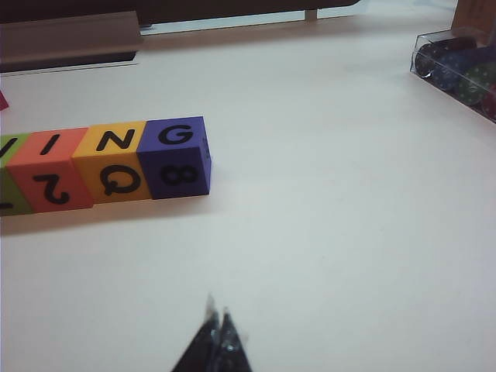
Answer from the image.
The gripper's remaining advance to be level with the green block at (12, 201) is 7.4 inches.
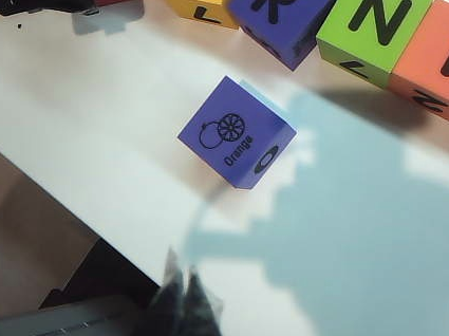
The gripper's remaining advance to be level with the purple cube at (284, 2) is 9.4 inches.
